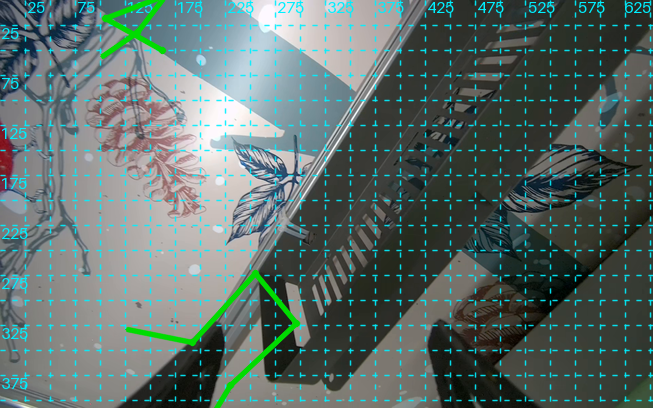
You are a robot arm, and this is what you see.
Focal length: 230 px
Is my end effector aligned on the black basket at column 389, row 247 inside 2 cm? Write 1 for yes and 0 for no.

0

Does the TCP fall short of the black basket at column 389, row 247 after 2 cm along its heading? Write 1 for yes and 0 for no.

1

